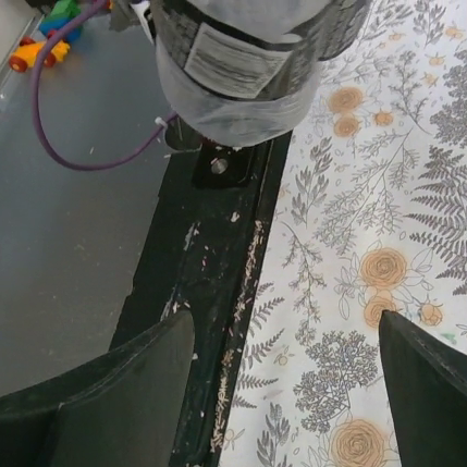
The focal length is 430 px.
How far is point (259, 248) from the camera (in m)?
0.426
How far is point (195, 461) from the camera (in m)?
0.349
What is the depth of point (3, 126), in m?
0.682
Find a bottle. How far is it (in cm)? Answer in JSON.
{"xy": [237, 60], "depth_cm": 11.5}
